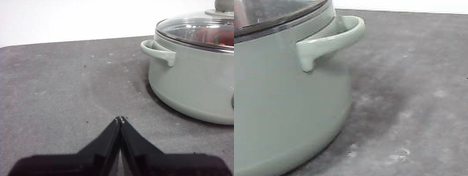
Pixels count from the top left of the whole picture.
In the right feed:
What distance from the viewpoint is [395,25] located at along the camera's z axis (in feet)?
2.430

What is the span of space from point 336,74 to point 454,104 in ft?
0.515

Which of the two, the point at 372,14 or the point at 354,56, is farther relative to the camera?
the point at 372,14

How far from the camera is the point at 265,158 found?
0.325 m

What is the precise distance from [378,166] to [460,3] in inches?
20.07

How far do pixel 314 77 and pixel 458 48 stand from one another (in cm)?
33.7

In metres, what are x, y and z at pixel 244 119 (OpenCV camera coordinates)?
(-0.078, 0.024, 0.308)

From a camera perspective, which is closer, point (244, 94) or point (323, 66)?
point (244, 94)

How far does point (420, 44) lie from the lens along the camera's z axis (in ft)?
2.101

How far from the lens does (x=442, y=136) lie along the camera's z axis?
39.0 centimetres

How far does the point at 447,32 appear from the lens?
68.0 cm

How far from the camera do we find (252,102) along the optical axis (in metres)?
0.307

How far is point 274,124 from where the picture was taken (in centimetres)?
32.1

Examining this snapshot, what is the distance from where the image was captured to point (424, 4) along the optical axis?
2.642ft

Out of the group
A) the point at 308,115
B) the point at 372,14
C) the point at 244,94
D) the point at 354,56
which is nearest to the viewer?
the point at 244,94

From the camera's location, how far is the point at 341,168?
366mm

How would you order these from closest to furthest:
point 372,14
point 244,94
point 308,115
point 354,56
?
point 244,94 < point 308,115 < point 354,56 < point 372,14

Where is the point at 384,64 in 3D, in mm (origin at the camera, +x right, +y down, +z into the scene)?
(49, -35, 582)

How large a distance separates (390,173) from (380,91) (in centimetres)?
17.2

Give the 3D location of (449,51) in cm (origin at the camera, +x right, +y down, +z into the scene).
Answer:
(15.0, -5.6, 59.6)

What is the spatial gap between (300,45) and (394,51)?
326 mm

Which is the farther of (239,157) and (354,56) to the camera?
(354,56)

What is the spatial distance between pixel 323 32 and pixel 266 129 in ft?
0.309
